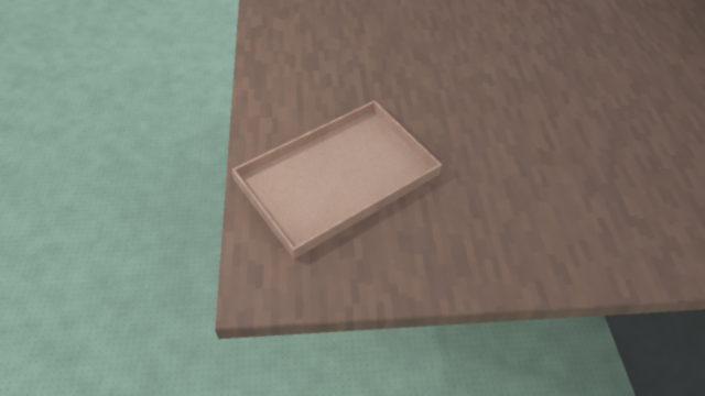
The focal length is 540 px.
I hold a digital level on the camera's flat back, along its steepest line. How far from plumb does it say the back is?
53°
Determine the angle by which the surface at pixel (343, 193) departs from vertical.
90°
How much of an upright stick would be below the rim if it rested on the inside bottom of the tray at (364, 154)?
2 cm
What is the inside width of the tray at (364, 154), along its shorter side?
15 cm
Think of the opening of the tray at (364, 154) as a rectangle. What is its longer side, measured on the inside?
24 cm
